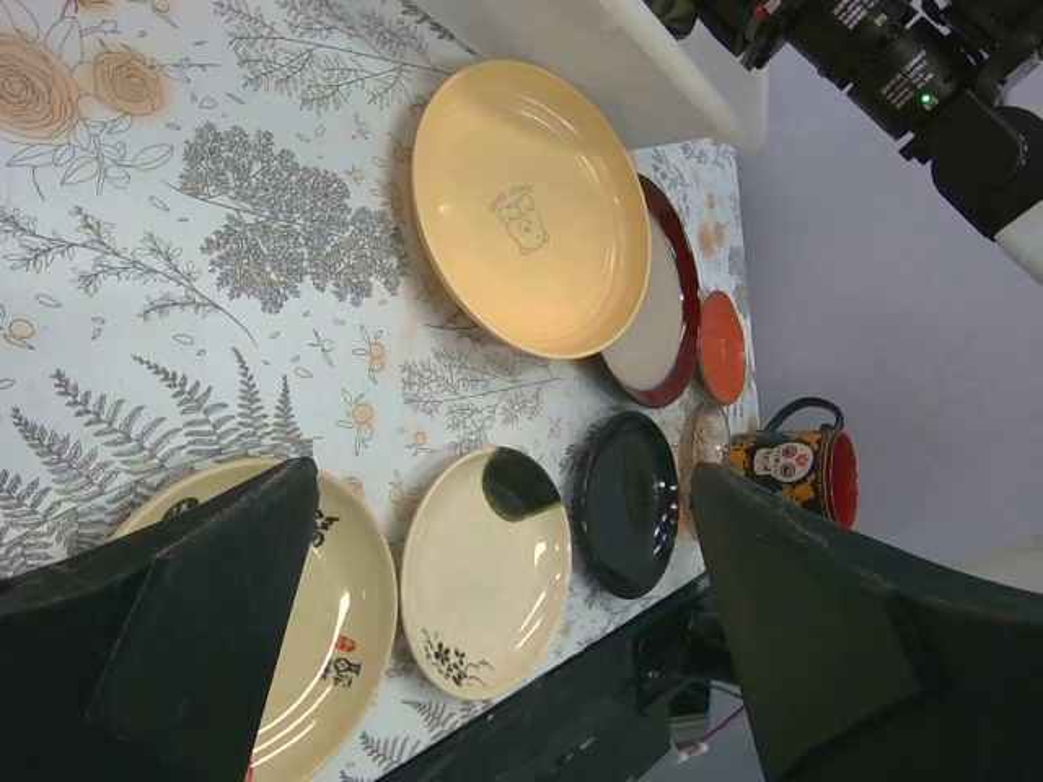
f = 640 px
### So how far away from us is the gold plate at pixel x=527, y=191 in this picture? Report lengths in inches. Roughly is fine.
17

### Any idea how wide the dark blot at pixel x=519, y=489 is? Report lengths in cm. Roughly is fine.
4

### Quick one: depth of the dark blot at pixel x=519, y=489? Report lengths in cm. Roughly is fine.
43

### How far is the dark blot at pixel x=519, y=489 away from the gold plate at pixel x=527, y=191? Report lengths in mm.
204

